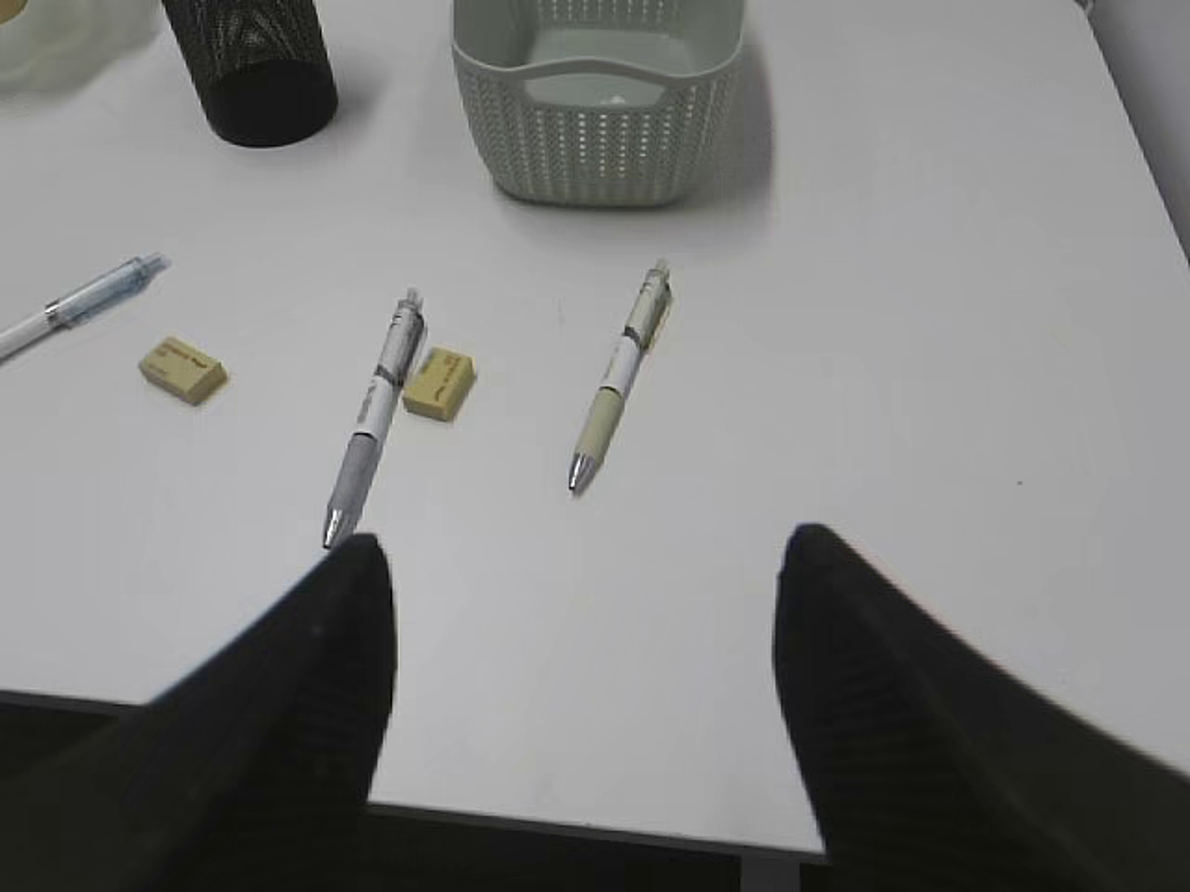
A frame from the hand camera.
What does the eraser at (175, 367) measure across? 2.3 cm
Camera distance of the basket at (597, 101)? 46.6 cm
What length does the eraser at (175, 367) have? 3.5 cm
